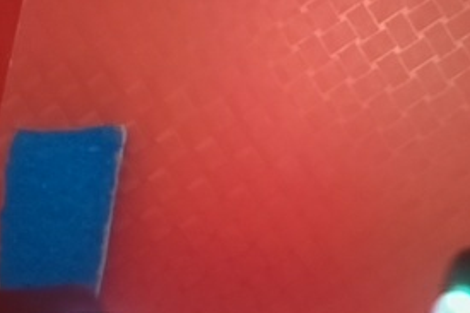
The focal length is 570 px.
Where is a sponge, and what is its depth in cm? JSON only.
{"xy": [62, 171], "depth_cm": 15.6}
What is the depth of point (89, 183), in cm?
15.6
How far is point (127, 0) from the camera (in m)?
0.163
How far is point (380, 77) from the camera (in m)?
0.166
